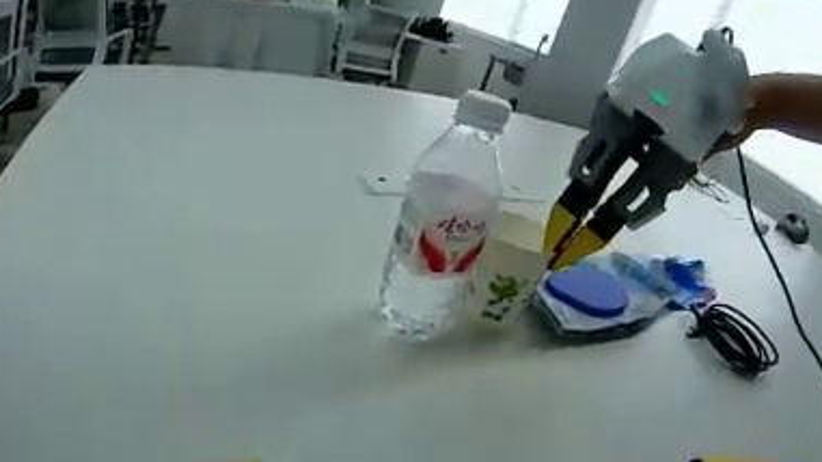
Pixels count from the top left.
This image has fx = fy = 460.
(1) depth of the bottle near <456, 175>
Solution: 26.9 cm.
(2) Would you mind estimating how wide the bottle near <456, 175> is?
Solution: Best guess: 5.5 cm.
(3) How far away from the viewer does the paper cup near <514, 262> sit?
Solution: Roughly 32.7 cm from the viewpoint.
